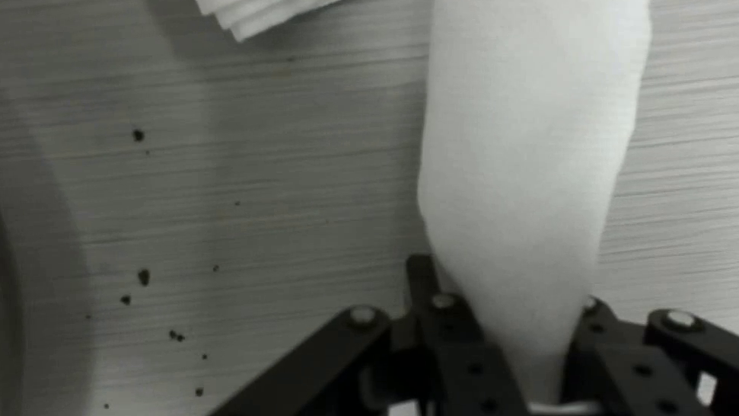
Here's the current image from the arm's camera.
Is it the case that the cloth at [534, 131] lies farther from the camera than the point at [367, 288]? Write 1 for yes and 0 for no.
0
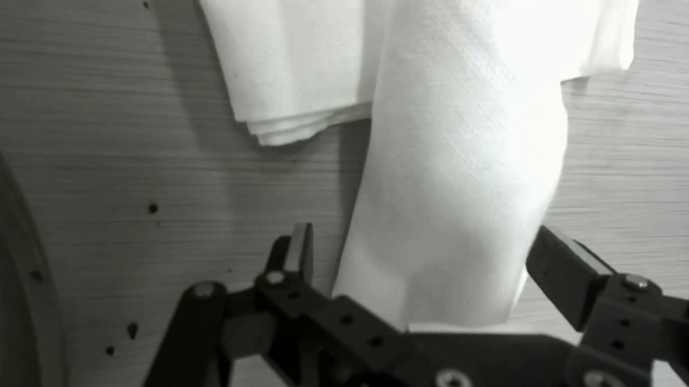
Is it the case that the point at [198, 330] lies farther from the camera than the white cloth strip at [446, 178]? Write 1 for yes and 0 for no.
0
